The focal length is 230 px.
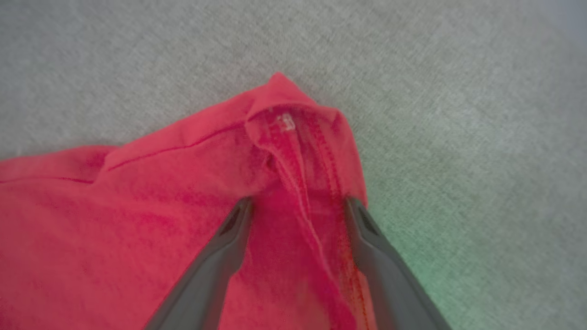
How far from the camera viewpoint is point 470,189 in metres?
0.101

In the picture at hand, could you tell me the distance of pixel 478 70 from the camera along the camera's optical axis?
10.1cm

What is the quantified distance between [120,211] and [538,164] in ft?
0.680

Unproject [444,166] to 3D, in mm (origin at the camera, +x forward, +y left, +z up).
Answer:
(102, -70, -1)

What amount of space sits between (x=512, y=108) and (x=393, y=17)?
0.070 metres

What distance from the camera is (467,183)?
0.101 meters

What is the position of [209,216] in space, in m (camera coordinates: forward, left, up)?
(0.121, 0.045, -0.028)

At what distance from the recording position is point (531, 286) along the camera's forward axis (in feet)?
0.316

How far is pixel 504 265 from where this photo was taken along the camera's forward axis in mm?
98

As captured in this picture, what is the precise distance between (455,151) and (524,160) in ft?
0.105

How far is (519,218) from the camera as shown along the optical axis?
9.8cm

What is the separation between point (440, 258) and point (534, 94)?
0.290ft

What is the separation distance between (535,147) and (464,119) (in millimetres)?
35

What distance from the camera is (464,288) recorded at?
0.099m

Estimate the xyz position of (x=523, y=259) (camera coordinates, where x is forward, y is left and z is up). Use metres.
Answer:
(0.097, -0.105, -0.044)

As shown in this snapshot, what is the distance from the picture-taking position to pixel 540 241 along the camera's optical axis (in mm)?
96

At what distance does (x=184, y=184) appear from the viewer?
11.6 cm

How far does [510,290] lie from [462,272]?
0.024 m
